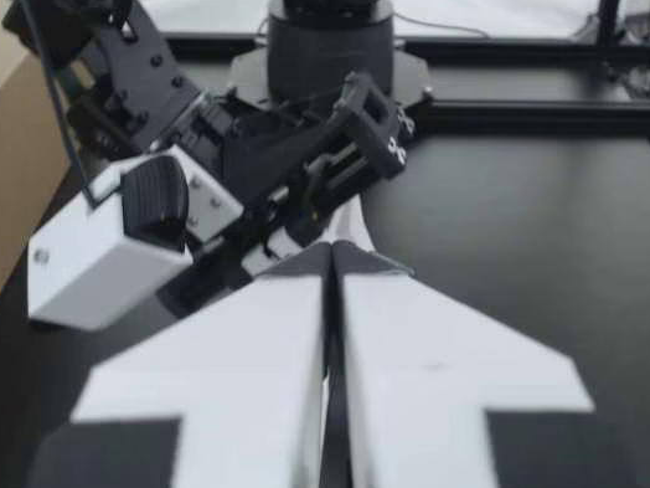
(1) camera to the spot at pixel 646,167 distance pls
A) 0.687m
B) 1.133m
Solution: A) 0.687m
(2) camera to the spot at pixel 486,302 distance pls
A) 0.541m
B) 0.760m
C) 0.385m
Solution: A) 0.541m
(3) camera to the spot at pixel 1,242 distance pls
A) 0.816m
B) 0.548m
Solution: B) 0.548m
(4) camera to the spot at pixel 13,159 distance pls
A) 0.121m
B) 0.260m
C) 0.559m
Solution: C) 0.559m
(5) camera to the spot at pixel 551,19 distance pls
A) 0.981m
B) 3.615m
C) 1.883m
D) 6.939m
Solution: A) 0.981m
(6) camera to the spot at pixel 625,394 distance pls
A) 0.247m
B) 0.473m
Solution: B) 0.473m
